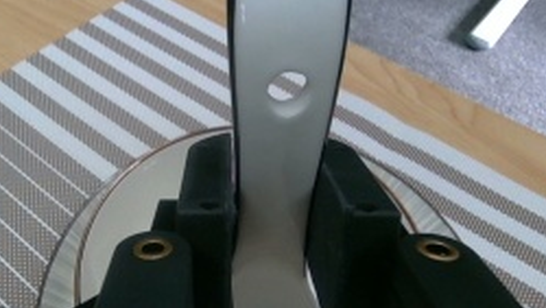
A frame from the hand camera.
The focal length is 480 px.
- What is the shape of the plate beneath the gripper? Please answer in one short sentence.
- The plate is round.
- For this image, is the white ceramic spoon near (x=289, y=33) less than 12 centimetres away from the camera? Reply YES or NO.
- YES
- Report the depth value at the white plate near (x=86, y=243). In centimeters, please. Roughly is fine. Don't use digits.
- fifteen centimetres
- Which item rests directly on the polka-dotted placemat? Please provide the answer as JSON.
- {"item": "plate", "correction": "The placemat is striped, not polka-dotted."}
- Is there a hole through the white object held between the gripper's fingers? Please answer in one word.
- Yes
